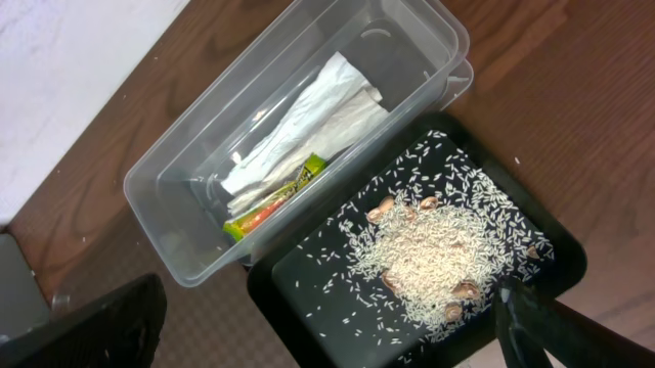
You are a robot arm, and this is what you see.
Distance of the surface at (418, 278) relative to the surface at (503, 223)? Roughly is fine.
The vector from the surface at (503, 223) to the surface at (418, 278) has a length of 4 in.

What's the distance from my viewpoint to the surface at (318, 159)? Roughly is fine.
The depth at the surface at (318, 159) is 14 in.

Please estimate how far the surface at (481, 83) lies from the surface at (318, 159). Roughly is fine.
The estimated distance from the surface at (318, 159) to the surface at (481, 83) is 7 in.

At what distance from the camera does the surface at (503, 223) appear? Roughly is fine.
Measured from the camera, the surface at (503, 223) is 12 in away.

